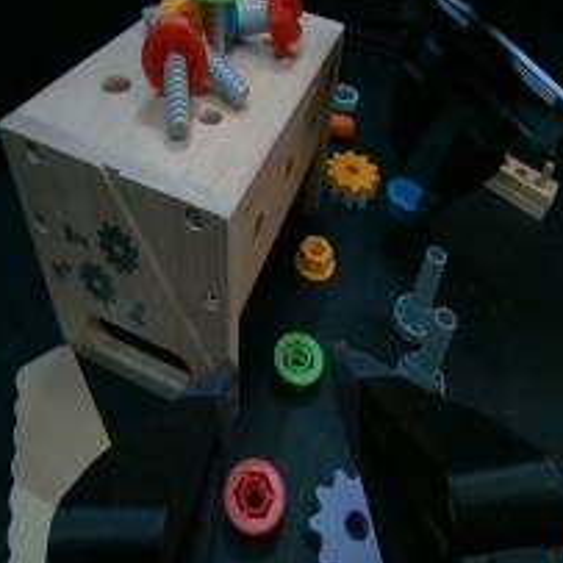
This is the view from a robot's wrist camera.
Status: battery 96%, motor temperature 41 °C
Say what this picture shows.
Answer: It shows a wooden toy workbench on a dark surface with colourful toy nuts, screws and gears scattered around it.
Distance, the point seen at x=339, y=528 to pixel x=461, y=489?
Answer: 168 mm
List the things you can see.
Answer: Wooden toy box, toy screws, colourful nuts, gears, wooden pieces, gripper fingers
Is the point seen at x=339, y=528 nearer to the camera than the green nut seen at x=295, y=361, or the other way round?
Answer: The point seen at x=339, y=528
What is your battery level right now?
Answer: My battery level is 96%.
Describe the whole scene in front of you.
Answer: A light wooden toy box with holes and printed gear shapes stands on a dark surface, with grey screws and colourful pieces on top. Beside it lie red, green and yellow nuts, a few gears, two grey pegs or screws and some wooden parts. Black gripper fingers reach in from the bottom of the view.
